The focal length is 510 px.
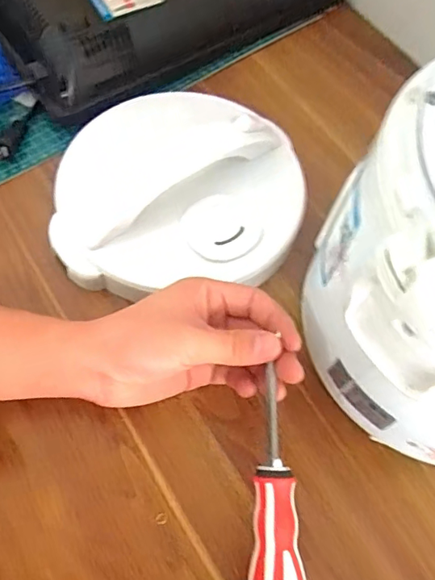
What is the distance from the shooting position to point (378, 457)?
362mm

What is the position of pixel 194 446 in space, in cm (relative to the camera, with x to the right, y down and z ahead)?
(-1.8, 11.3, 35.3)

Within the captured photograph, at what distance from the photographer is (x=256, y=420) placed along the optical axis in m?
0.36

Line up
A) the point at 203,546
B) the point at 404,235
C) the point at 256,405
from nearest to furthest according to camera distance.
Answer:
1. the point at 404,235
2. the point at 203,546
3. the point at 256,405

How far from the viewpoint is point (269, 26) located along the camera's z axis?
1.750 ft

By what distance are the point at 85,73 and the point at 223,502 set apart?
384 mm

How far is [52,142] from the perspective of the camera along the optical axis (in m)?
0.47

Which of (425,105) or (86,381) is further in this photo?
(86,381)

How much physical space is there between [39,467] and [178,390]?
111 millimetres

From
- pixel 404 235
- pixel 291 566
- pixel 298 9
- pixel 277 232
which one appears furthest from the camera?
pixel 298 9

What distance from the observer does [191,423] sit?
36.0cm

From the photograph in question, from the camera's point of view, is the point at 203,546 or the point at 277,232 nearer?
the point at 203,546

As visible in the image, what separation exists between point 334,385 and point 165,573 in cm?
16.3

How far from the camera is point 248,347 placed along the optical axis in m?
0.32

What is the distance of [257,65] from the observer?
545 millimetres

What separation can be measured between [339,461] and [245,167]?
0.795 feet

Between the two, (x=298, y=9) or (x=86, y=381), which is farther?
(x=298, y=9)

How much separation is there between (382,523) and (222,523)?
107 millimetres

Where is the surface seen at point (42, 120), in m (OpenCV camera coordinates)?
(-0.162, -0.152, 0.471)

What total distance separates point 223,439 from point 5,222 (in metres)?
0.26

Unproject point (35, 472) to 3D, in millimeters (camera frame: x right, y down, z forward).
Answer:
(-126, 127, 331)

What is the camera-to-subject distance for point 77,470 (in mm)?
335

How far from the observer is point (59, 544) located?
1.027 ft
